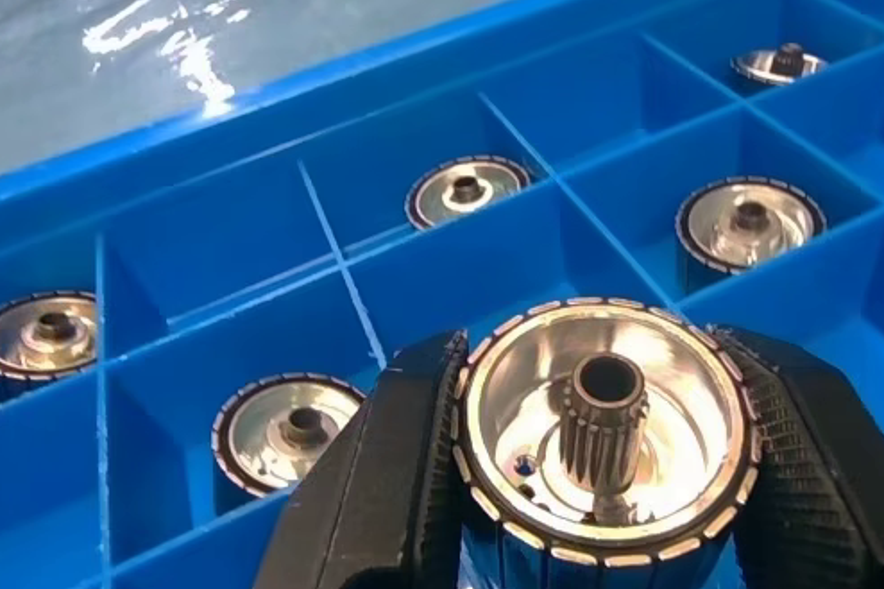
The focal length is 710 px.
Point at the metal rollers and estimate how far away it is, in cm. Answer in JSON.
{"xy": [600, 460], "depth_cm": 7.8}
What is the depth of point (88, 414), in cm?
16.1
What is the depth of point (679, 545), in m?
0.07
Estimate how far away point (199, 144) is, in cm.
18.2
